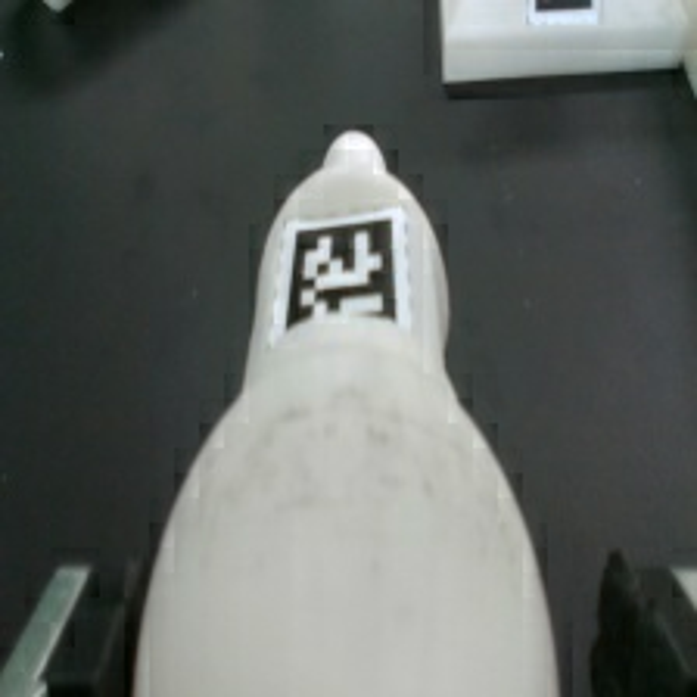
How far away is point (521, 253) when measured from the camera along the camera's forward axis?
151 millimetres

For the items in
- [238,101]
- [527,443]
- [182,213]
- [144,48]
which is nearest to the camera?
[527,443]

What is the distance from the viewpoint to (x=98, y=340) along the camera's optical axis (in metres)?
0.154

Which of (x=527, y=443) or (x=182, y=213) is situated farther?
(x=182, y=213)

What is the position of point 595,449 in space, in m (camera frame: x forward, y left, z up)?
(0.122, -0.060, -0.015)

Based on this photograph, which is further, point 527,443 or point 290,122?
point 290,122

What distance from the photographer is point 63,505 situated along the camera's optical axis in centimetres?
13.1

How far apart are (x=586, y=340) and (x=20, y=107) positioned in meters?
0.234

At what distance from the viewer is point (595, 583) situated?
109mm

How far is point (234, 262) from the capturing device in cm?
16.2

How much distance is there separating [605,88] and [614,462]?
0.094 meters

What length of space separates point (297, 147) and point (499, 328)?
0.086 metres

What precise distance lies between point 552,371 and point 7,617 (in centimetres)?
14.2

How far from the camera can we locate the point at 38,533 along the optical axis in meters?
0.128

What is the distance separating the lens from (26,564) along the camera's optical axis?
125 millimetres

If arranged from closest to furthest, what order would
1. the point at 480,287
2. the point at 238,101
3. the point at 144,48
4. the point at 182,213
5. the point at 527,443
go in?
the point at 527,443, the point at 480,287, the point at 182,213, the point at 238,101, the point at 144,48

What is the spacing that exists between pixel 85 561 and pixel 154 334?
0.143 feet

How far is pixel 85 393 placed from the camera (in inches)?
5.73

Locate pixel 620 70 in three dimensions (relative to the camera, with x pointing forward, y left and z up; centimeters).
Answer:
(18.2, -9.9, 5.7)

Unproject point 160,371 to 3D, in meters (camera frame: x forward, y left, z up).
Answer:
(0.146, 0.057, -0.005)

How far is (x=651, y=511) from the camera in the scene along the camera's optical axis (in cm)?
11.4

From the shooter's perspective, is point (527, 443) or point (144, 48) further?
point (144, 48)
